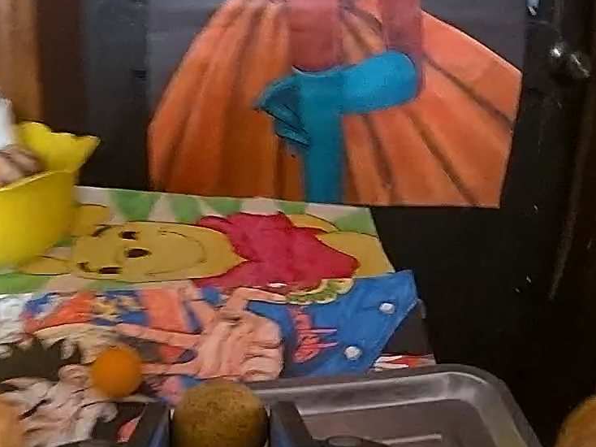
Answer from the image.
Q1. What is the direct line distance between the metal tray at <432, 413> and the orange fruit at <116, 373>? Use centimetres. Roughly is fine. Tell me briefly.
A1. Around 21 cm.

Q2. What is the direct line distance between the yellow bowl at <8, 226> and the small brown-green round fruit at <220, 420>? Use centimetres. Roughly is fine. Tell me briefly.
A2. Around 42 cm.

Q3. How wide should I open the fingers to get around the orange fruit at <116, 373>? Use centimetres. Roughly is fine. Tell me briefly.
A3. It's about 3 cm across.

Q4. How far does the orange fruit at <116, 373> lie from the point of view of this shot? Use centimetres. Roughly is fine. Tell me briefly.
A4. Depth: 38 cm.

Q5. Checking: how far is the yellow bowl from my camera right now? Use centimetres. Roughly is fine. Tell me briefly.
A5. 51 cm or so.

